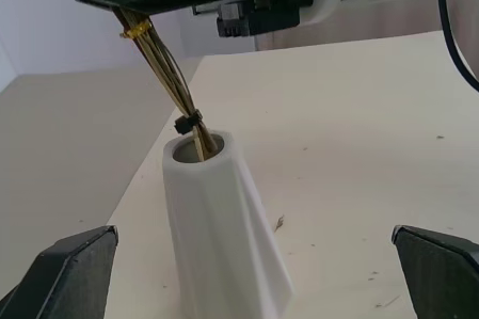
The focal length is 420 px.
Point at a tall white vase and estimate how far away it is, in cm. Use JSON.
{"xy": [234, 281], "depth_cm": 25.9}
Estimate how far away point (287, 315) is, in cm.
31.0
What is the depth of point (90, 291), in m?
0.083
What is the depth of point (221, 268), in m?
0.253
